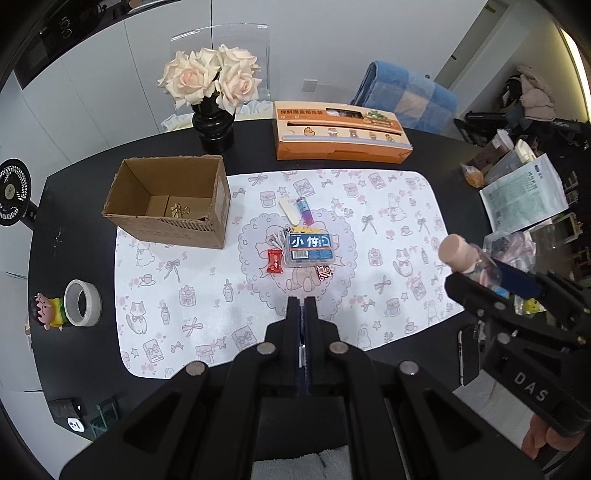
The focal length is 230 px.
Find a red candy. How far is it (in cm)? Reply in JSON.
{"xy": [276, 254], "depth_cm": 41.4}
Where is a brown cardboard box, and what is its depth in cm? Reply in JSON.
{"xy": [146, 189], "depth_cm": 37.7}
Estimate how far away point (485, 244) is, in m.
0.497
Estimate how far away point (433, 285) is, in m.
0.460
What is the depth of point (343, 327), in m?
0.401
